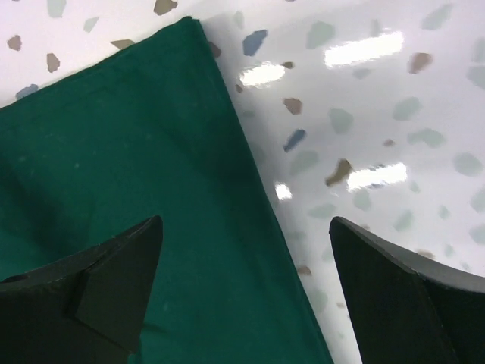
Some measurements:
Right or left: which way to slide the gripper toward the cloth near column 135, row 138?
From what I can see, left.
Along the tool's pointing axis, how far past the tip is the cloth?
62 millimeters more.
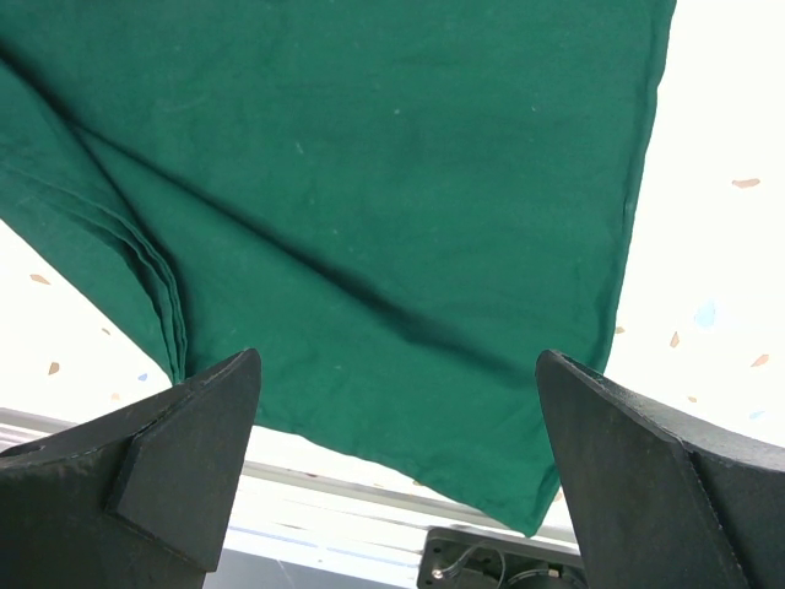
Right or left: which way to slide the gripper toward the cloth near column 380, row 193?
From what I can see, left.
Along the tool's pointing axis, how far past the tip is the cloth?
142 millimeters more.
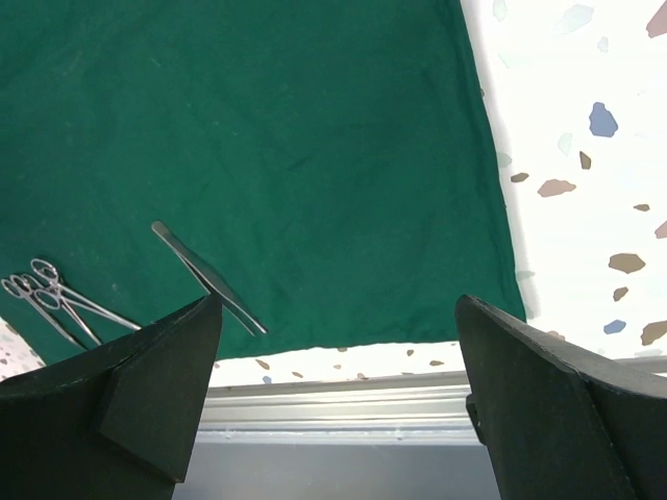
Right or left: which way to slide the gripper toward the tweezers?
From what I can see, left.
Along the tool's pointing axis, how far past the tip is the dark green cloth drape?
150 millimeters more.
